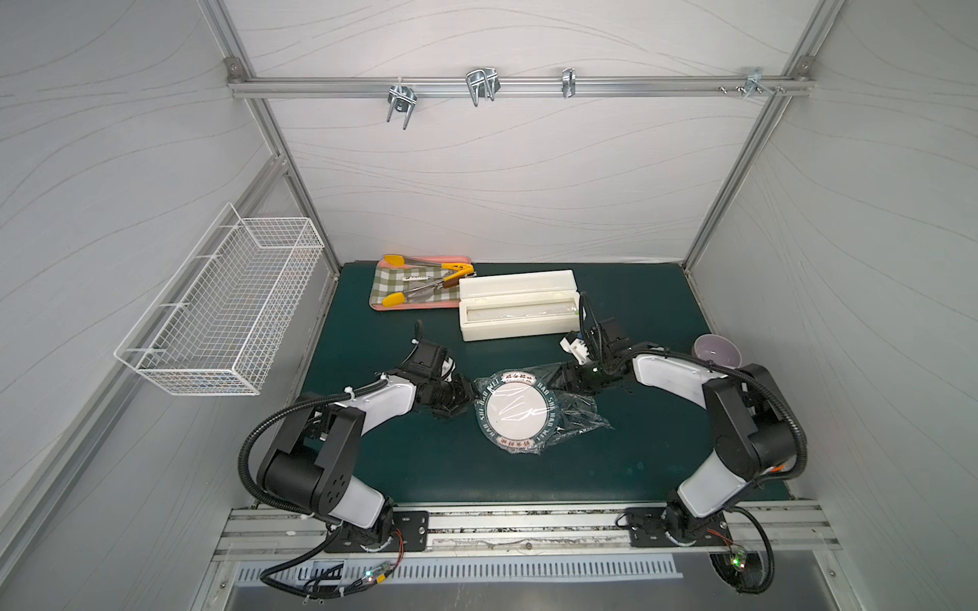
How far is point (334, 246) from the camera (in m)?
1.191
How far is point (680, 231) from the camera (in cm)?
118.3
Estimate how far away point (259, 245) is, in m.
0.816
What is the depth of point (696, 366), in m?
0.573
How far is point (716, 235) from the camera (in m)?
1.144
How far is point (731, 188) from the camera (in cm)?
103.4
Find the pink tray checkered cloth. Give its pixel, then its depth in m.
(417, 284), 1.163 m
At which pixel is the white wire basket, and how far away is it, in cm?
(213, 329), 68.0 cm
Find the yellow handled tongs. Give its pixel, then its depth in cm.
(451, 274), 116.4 cm
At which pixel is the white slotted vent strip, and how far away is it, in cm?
(561, 566), 70.6 cm
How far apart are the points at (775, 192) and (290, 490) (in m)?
1.135
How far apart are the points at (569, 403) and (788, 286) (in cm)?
57.0
